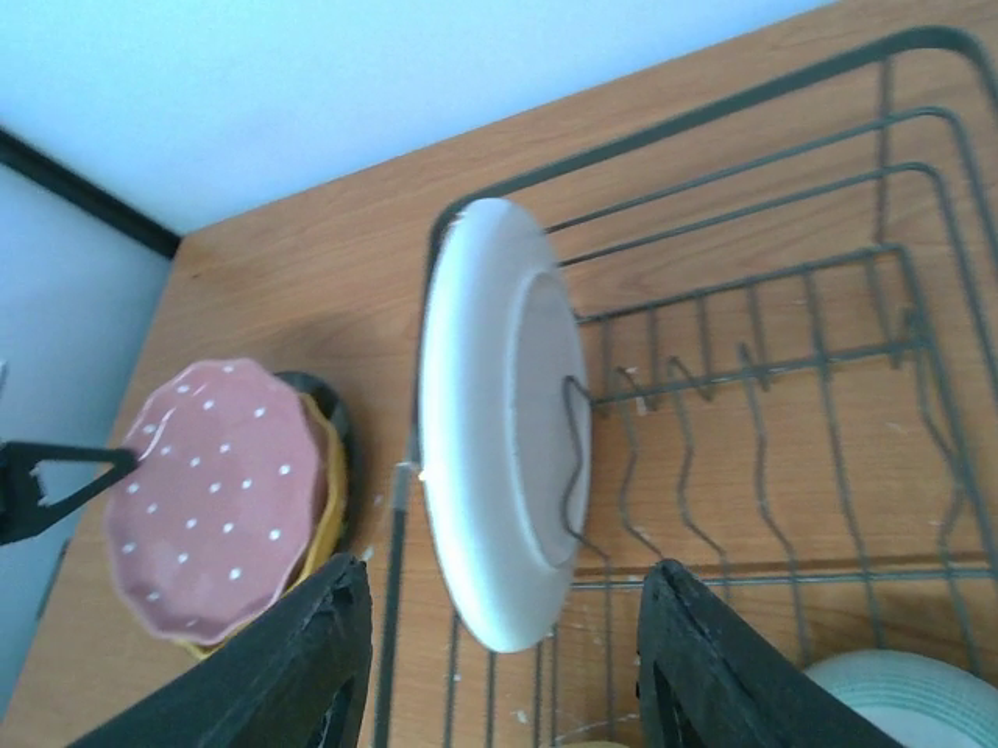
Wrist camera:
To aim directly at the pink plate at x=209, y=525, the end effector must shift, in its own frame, down.
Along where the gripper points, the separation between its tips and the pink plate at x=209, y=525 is 26.5 centimetres.
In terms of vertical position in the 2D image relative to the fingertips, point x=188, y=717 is further down.
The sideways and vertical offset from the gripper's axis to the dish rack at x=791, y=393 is 15.2 centimetres right and 8.8 centimetres down.
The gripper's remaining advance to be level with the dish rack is 21.5 centimetres.
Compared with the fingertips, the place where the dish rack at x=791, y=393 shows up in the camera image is higher.
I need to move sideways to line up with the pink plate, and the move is 21.5 centimetres left.
